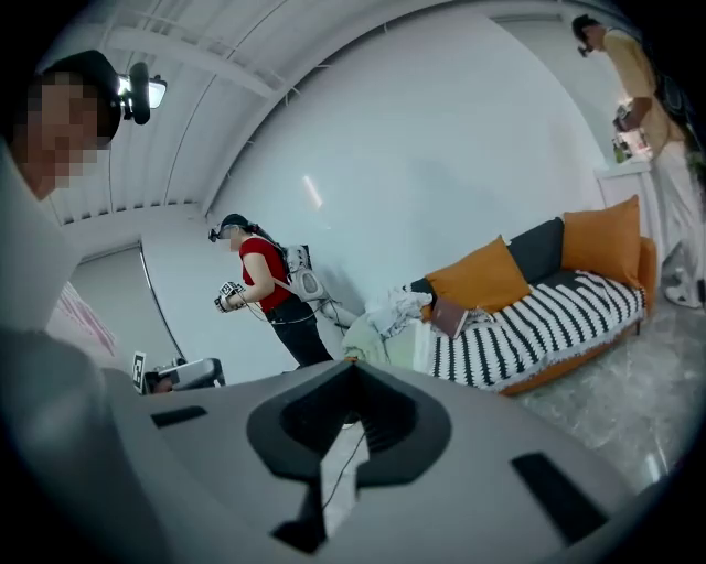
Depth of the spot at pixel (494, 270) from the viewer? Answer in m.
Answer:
0.730 m.
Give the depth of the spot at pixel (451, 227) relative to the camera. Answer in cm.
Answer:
92.4 cm.
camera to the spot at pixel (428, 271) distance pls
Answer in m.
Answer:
1.058 m.
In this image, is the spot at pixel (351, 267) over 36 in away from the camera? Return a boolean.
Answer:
True
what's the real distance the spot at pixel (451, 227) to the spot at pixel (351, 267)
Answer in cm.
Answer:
74.9 cm.
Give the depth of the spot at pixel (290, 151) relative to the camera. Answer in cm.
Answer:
116.9 cm.
